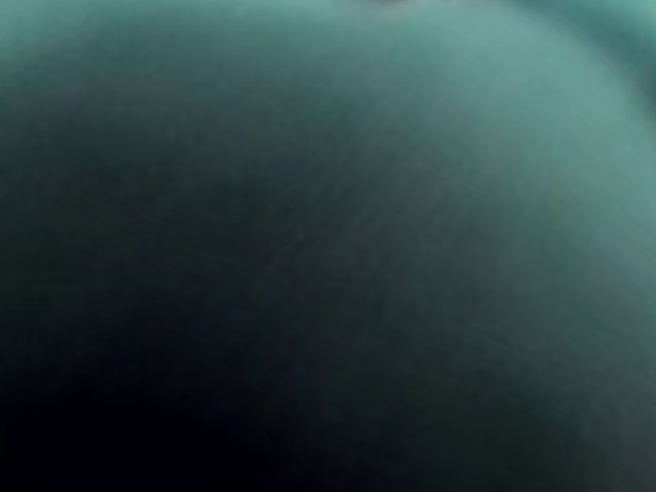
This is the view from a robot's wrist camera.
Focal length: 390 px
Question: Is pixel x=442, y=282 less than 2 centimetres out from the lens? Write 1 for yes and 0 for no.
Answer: 0

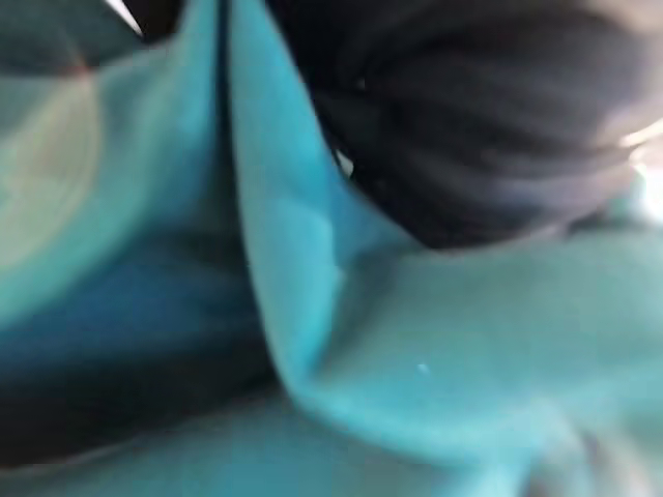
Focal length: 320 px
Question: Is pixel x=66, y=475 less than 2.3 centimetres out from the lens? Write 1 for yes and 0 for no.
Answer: 0

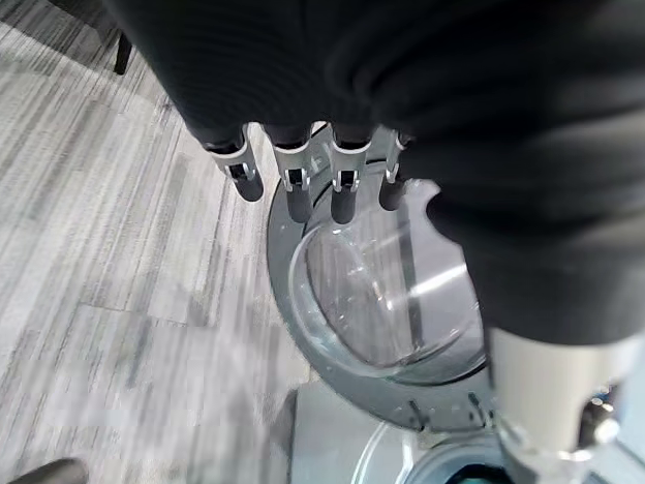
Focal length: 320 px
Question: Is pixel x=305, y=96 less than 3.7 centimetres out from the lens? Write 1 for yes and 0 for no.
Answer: 0

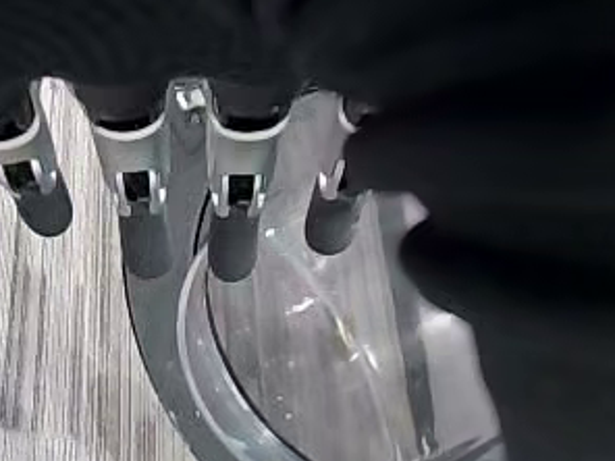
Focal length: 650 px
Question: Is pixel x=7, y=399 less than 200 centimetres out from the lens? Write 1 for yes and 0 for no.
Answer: 1

